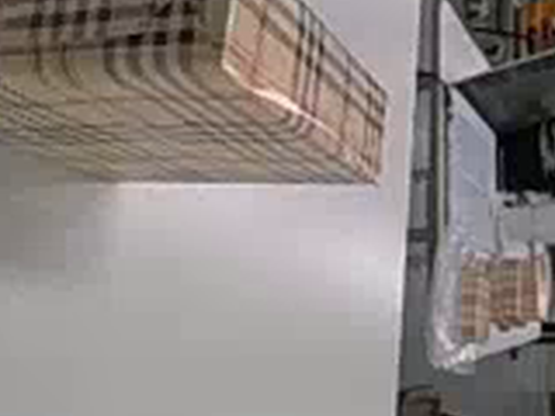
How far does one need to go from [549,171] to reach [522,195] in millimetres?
84

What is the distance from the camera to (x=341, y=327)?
0.503 metres

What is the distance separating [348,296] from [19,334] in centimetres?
28.3

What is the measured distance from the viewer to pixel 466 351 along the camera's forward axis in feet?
3.853

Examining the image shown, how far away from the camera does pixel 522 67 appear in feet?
3.850

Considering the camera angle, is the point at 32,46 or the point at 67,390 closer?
the point at 32,46

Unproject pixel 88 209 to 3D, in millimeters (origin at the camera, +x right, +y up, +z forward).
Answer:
(-69, 0, 292)

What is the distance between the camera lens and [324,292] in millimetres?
478

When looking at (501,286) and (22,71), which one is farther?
(501,286)

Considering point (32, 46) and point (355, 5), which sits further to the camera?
point (355, 5)

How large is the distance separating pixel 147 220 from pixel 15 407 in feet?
0.298

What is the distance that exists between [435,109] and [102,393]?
0.945m

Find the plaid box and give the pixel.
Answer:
(98, 67)

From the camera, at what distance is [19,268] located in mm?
264

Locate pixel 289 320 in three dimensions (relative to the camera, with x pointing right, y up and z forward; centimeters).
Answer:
(0.9, -6.3, 43.6)

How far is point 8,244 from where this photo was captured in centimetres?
25.9

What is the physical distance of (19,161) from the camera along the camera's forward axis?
10.51 inches

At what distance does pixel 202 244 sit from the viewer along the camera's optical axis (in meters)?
0.360
